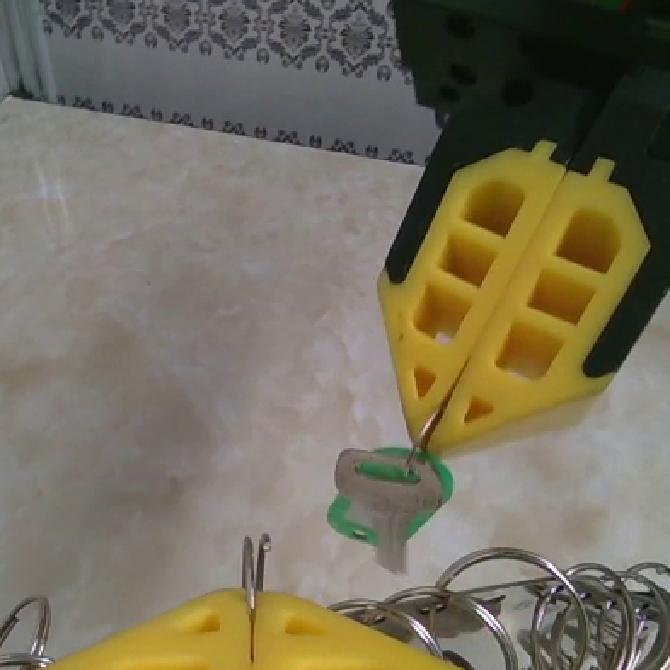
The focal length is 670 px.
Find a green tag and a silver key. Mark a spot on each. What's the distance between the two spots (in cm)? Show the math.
Green tag: pixel (420, 520), depth ~ 15.4 cm
Silver key: pixel (392, 500), depth ~ 15.1 cm
Offset in the image plane ~ 0.9 cm
Depth offset = 15.4 - 15.1 = 0.3 cm
Total distance = sqrt(offset in the image plane**2 + depth offset**2) = sqrt(0.9**2 + 0.3**2) = 0.9 cm
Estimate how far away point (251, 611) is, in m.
0.084
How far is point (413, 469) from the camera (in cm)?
14.6
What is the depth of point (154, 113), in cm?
73.1
